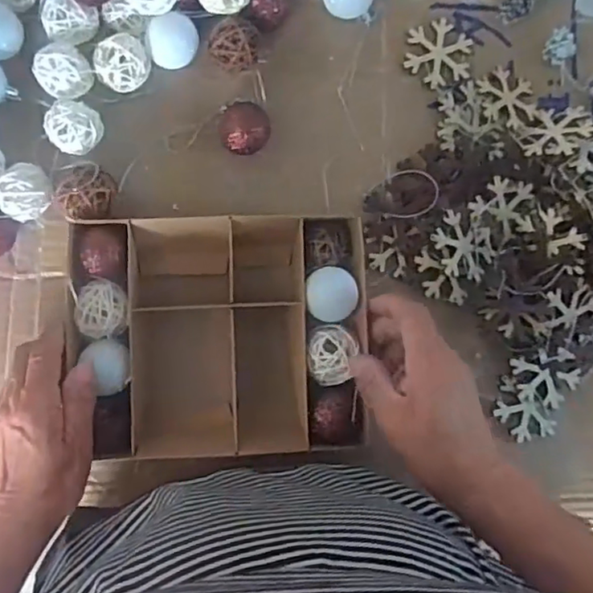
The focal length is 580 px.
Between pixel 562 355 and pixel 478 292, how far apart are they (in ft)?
0.25

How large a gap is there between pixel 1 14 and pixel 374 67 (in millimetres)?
279

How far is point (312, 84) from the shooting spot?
0.44m

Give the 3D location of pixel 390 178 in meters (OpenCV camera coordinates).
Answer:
(0.072, -0.092, 0.458)

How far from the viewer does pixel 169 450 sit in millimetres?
419

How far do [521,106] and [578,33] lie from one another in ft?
0.29

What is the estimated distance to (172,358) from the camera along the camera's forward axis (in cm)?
42.5

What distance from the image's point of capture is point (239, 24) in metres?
0.41

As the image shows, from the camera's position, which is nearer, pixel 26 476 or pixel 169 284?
pixel 26 476

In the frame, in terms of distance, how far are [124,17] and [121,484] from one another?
1.114 feet

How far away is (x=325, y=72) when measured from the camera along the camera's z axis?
442mm

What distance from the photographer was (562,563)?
1.065 ft

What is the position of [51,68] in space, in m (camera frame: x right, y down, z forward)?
(-0.169, -0.157, 0.380)

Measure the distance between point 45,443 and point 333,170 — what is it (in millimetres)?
279

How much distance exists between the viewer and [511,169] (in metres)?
0.47

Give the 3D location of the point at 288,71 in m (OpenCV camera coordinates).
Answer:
(-0.006, -0.173, 0.437)

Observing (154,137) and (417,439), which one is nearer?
(417,439)

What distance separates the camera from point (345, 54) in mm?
446

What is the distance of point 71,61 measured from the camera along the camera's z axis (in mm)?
384

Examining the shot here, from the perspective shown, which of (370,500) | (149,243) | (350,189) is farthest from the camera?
(350,189)

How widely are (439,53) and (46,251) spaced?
1.112 feet

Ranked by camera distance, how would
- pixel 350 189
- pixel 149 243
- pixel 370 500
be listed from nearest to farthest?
1. pixel 370 500
2. pixel 149 243
3. pixel 350 189

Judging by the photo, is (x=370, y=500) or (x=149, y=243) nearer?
(x=370, y=500)
